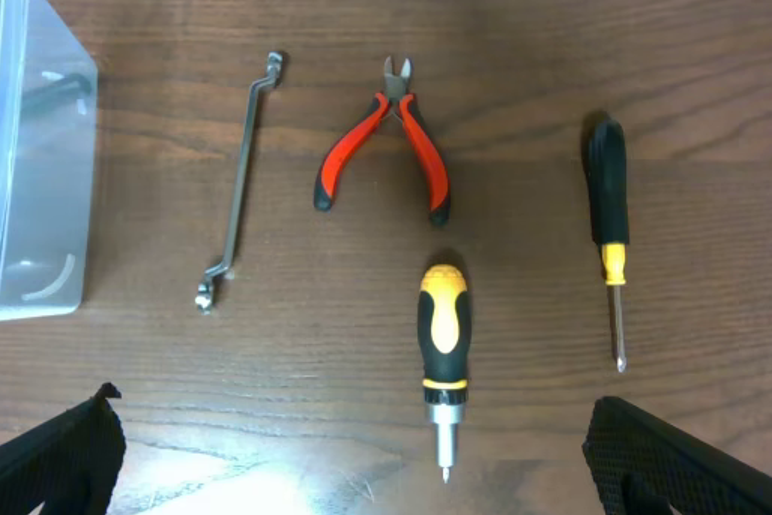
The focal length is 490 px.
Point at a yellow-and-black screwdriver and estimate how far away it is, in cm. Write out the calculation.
Location: (442, 298)
Edges: (444, 265), (444, 481)
Span in pixels = 481 − 265 = 216 px
Physical span ≈ 12.4 cm
Distance = focal length × physical span / span in pixels = 490 × 12.4 / 216 = 28.1 cm
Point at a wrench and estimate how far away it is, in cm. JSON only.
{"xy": [269, 81], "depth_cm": 30.6}
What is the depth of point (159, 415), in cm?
28.2
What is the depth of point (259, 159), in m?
0.304
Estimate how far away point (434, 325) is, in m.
0.262
